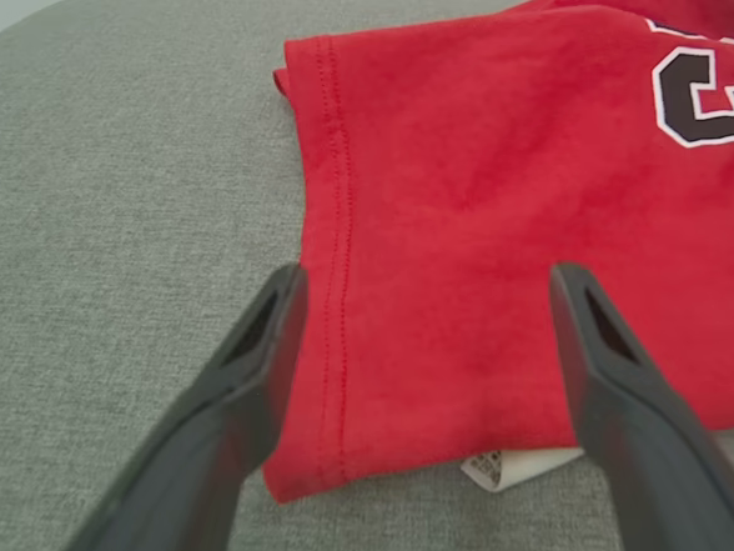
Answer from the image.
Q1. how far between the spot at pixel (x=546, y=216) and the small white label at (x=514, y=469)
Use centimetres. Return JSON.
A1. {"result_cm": 8.0}

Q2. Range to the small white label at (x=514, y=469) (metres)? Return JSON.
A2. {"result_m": 0.150}

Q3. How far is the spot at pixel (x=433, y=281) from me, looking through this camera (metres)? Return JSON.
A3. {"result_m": 0.176}

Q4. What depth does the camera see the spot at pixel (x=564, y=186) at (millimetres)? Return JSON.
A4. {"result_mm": 199}

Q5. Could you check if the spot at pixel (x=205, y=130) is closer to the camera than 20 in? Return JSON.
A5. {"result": true}

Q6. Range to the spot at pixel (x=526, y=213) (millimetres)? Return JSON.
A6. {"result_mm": 192}

